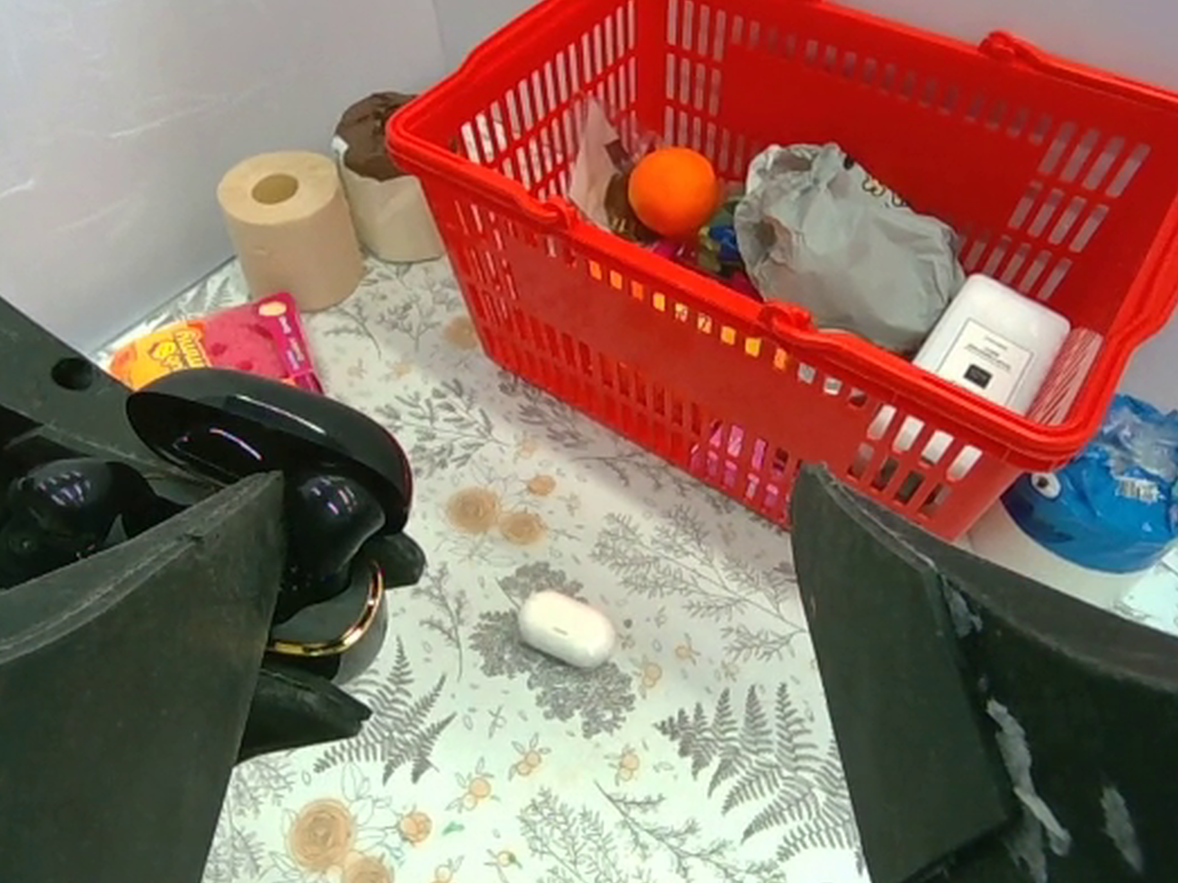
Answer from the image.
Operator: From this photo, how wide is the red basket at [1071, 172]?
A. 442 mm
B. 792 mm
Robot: A
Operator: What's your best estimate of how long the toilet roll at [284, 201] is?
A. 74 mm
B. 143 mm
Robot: B
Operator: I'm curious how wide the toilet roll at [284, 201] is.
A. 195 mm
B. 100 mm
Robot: B
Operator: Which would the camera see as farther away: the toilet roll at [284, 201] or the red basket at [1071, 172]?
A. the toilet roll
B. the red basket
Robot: A
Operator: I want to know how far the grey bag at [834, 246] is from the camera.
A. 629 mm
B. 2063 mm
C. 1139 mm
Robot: A
